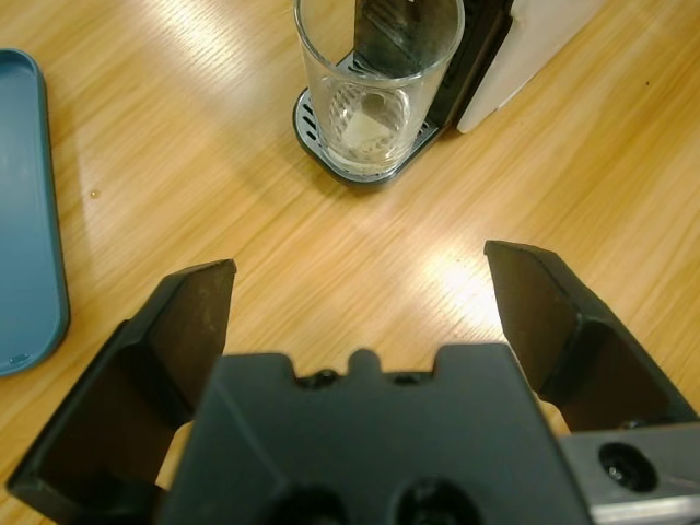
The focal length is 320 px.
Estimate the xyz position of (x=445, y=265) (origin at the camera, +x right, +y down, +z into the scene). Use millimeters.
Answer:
(63, -13, 232)

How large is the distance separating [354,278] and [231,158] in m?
0.125

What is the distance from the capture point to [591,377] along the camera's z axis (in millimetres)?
75

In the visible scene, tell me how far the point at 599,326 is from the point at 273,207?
0.676 ft

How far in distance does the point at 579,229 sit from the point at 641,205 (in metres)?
0.059

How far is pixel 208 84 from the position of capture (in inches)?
9.55

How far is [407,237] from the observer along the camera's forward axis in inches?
9.20

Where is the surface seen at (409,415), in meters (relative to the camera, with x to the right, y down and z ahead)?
(0.008, 0.019, 0.047)

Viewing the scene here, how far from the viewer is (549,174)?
0.815ft

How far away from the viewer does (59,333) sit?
0.202 meters

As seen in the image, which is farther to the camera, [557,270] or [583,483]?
[557,270]

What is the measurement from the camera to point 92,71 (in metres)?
0.239

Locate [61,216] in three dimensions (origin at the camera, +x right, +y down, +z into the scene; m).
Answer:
(-0.204, -0.047, 0.221)

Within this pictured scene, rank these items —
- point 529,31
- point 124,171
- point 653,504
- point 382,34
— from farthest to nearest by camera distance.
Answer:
point 124,171, point 382,34, point 529,31, point 653,504

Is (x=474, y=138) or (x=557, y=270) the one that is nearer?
(x=557, y=270)

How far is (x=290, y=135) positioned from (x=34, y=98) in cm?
19.1

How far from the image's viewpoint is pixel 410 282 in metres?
0.229

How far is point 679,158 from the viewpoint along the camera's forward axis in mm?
258

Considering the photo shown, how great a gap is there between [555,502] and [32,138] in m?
0.344

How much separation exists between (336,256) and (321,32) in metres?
0.182

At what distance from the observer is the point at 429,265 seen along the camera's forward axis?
0.760ft

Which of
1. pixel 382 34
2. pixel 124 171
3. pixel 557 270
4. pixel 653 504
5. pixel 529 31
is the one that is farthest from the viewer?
pixel 124 171
